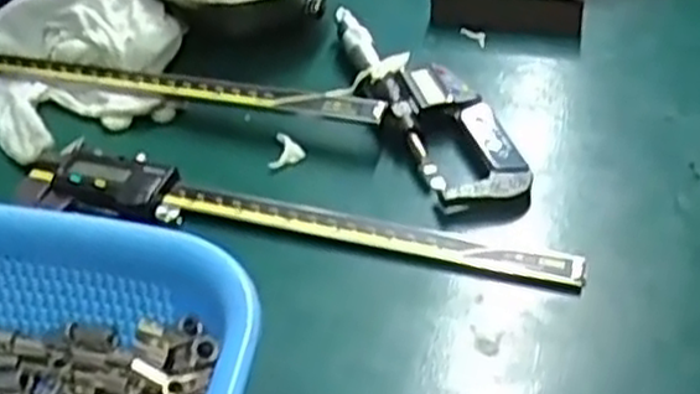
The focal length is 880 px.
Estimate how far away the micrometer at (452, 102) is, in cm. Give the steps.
Edges: (340, 6), (469, 203)
Actual size ≈ 12.8 cm
Size in the image = √((469 − 340)² + (203 − 6)²) = 235 px
Distance = focal length × actual size / size in the image = 880 × 12.8 / 235 = 47.9 cm
